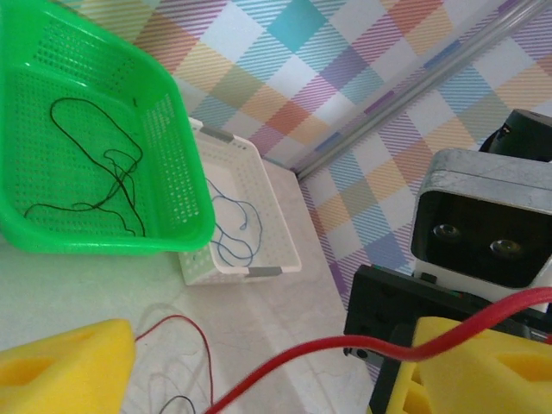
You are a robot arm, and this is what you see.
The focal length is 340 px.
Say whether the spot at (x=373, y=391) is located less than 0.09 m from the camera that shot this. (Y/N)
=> N.
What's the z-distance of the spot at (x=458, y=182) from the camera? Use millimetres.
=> 110 mm.
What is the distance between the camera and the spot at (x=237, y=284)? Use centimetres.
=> 59.2 cm.
